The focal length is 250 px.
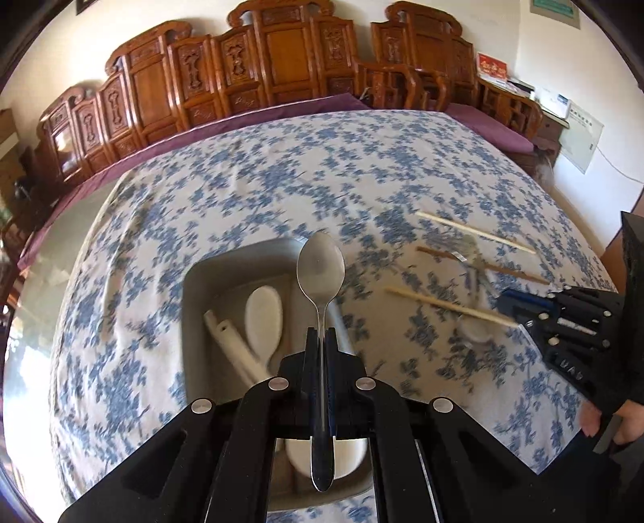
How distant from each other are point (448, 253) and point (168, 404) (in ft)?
1.12

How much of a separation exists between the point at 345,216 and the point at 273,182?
138 mm

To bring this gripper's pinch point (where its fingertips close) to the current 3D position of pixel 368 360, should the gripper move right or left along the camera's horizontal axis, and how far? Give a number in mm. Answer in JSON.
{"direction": "right", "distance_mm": 40}

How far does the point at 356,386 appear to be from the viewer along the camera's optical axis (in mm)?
77

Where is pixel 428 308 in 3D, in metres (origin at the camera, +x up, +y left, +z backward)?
(-0.034, -0.104, -0.225)

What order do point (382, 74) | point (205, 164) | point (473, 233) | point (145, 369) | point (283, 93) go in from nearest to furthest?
point (145, 369)
point (473, 233)
point (205, 164)
point (382, 74)
point (283, 93)

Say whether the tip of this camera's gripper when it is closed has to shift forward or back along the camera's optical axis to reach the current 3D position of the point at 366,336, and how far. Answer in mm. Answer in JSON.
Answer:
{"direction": "forward", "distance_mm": 83}

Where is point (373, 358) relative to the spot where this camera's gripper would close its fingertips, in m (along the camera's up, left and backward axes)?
(-0.038, -0.045, -0.070)

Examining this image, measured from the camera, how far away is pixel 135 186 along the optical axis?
0.42 m

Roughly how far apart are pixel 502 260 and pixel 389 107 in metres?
0.82

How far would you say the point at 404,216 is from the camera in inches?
11.88

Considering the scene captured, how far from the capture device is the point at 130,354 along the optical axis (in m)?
0.20

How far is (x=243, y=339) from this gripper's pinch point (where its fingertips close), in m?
0.11

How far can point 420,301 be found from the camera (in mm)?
230

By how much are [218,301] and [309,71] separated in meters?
1.20

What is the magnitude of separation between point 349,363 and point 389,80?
1.00 m

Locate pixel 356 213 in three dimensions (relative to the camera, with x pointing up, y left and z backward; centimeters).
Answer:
(7.6, -4.5, -30.7)

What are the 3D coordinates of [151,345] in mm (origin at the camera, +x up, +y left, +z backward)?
(-77, 182, -212)

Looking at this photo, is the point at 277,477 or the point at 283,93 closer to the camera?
the point at 277,477

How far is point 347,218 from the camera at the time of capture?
0.993 feet

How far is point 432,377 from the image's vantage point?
0.18 meters

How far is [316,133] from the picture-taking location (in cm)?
46.7

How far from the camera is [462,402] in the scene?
169 mm

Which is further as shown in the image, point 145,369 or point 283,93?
point 283,93

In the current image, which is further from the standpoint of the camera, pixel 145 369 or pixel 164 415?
pixel 145 369

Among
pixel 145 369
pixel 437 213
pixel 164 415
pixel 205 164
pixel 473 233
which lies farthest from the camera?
pixel 205 164

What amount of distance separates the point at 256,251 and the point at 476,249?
25.7cm
